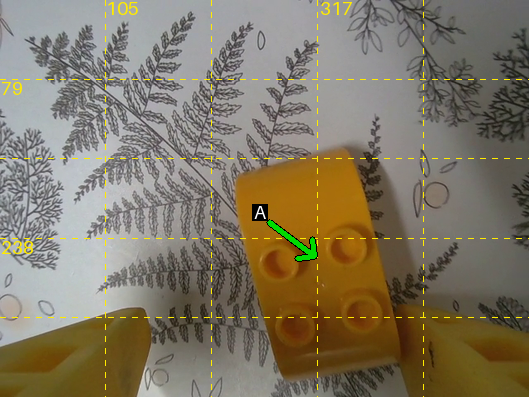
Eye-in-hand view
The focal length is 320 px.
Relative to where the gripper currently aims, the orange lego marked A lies 10 millimeters right and 26 millimeters up.
